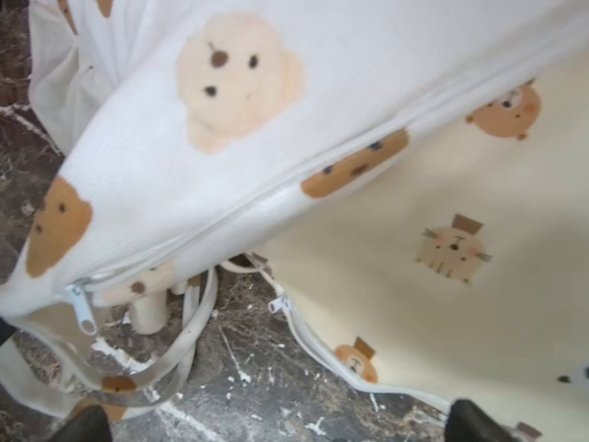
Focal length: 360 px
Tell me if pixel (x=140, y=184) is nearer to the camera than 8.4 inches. yes
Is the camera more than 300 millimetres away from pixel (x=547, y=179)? no
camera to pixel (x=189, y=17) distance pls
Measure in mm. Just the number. 109
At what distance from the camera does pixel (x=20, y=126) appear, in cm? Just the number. 35.0
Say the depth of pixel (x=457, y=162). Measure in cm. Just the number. 16.8
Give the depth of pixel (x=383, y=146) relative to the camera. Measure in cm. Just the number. 10.3
